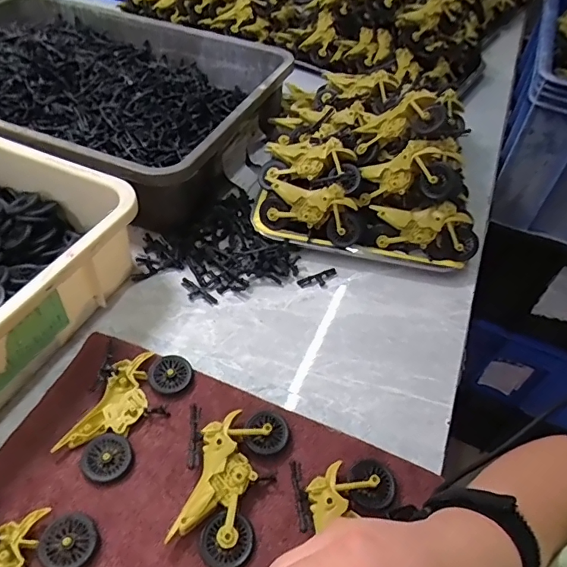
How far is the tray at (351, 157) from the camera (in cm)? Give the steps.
Edges: (252, 216), (472, 217)
Actual span ≈ 28.3 cm
Apparent span = √((472 − 252)² + (217 − 216)²) = 220 px
Focal length ≈ 470 px
Depth = focal length × actual span ÷ apparent span = 470 × 28.3 ÷ 220 = 60.5 cm
